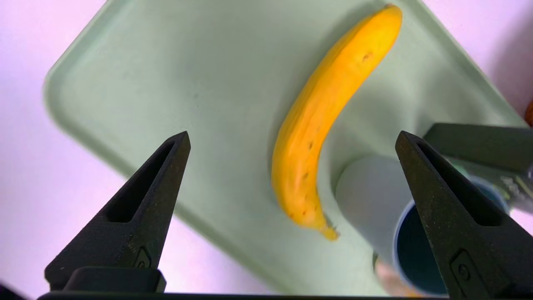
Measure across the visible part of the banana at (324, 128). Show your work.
Actual size ≈ 15.8 cm
Edge pixels: (296, 223), (355, 25)
Size in the image = √((355 − 296)² + (223 − 25)²) = 207 px
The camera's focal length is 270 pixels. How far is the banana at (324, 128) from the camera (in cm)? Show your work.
Distance from the camera = focal length × actual size ÷ size in the image = 270 × 15.8 ÷ 207 = 20.6 cm
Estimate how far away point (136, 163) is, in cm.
22.2
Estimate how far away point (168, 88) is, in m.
0.22
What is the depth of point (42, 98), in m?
0.21
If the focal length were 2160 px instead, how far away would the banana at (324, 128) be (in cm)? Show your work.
Distance from the camera = focal length × actual size ÷ size in the image = 2160 × 15.8 ÷ 207 = 164.9 cm
